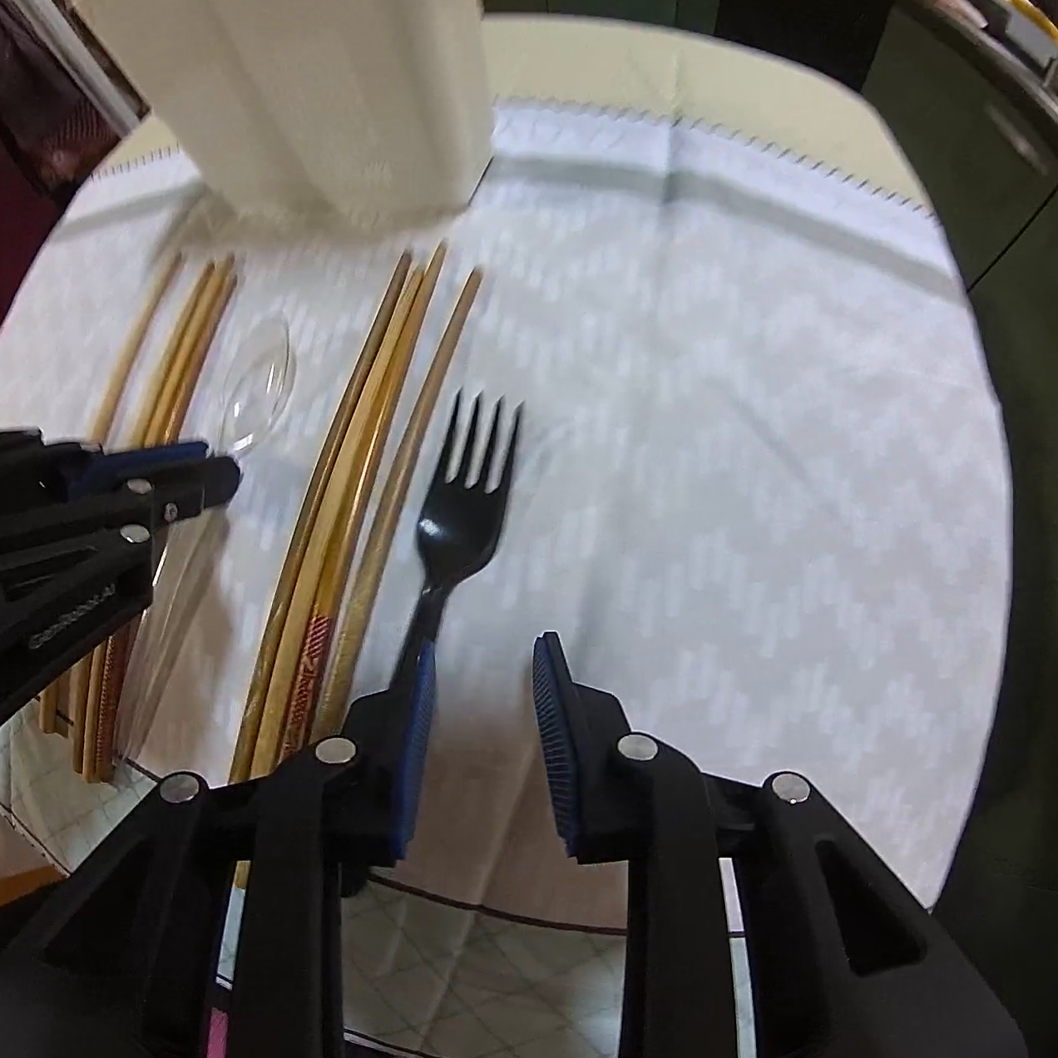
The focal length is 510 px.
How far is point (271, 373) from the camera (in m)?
0.18
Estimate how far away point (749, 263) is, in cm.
16.2
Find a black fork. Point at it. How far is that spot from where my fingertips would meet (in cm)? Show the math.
Where the fingertips would meet: at (480, 672), depth ≈ 12.9 cm
Black fork: at (460, 523), depth ≈ 15.5 cm
Forward = object depth − fingertip depth = 15.5 − 12.9 = 2.6 cm
Right of the fingertips ≈ -0.6 cm
Down from the fingertips ≈ -3.9 cm
Total distance = √(forward² + right² + down²) = √(2.6² + (-0.6)² + (-3.9)²) = 4.7 cm
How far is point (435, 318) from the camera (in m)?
0.17
